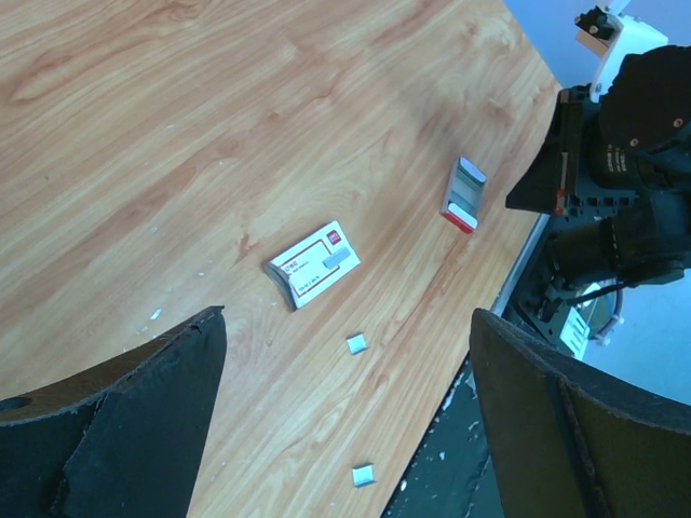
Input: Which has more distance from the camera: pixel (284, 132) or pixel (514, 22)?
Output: That would be pixel (514, 22).
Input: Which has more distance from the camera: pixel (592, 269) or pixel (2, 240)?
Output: That would be pixel (592, 269).
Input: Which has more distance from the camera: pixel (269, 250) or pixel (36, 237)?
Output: That would be pixel (269, 250).
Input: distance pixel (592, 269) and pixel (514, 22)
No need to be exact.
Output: Best guess: 35 cm.
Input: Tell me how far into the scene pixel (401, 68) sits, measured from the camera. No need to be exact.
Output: It's about 46 cm away.
